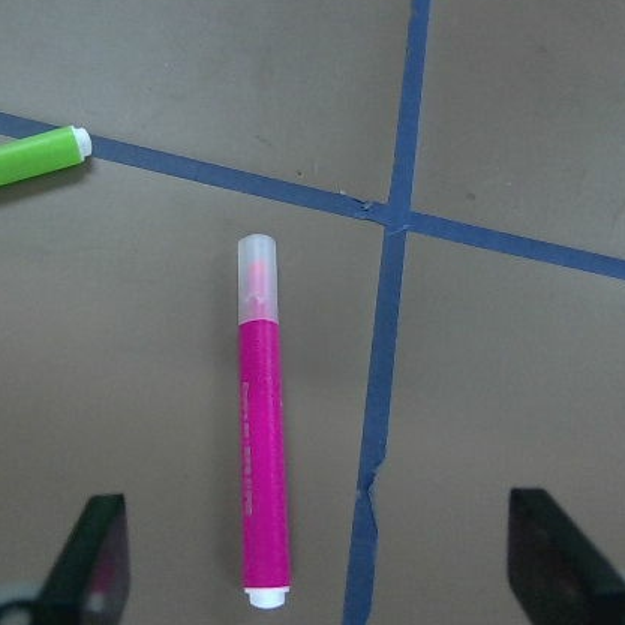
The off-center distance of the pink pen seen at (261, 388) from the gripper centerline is 1.2 centimetres left.
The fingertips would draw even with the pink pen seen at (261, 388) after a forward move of 9.8 centimetres.
